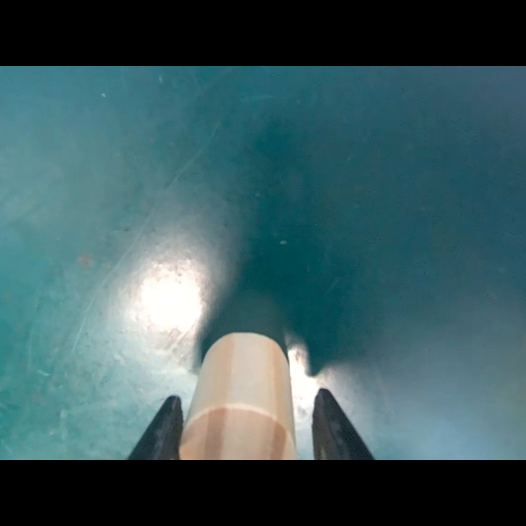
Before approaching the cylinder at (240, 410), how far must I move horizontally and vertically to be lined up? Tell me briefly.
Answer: Approximately 0.001 m right and 0.018 m up.
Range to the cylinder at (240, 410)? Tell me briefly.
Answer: Its depth is about 0.075 m.
